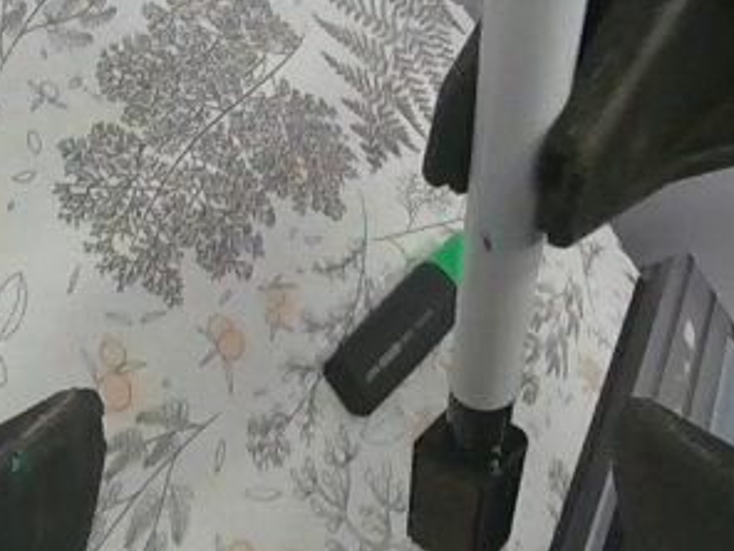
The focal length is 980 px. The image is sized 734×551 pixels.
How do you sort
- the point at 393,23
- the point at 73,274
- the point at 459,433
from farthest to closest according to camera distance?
the point at 393,23
the point at 73,274
the point at 459,433

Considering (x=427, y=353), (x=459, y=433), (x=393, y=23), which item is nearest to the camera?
(x=459, y=433)

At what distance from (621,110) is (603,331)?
16.07 inches

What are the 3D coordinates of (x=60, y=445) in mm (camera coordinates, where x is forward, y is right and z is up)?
(131, -42, -23)

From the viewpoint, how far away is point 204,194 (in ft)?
1.051

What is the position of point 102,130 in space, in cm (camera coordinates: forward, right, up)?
(29.8, -8.1, 4.4)

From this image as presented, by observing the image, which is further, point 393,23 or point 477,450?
point 393,23

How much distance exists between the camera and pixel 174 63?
1.093ft

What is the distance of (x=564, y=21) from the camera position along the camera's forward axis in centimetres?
9.3

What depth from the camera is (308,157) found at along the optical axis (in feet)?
1.204

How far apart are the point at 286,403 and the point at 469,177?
216 mm

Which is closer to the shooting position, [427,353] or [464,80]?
[464,80]

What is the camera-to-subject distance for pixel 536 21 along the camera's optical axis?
0.092 meters

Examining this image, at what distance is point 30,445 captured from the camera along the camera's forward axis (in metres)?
0.120

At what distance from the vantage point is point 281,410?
310mm

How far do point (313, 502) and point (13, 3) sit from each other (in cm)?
17.7

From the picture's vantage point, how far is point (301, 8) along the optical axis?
400 mm

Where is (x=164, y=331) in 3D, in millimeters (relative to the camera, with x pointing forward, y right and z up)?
(287, -60, -17)

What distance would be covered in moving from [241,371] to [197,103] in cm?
9.5

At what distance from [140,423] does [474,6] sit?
369 millimetres

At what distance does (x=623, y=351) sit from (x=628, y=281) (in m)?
0.043

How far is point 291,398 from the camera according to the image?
1.037 ft

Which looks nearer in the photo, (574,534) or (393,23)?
(574,534)
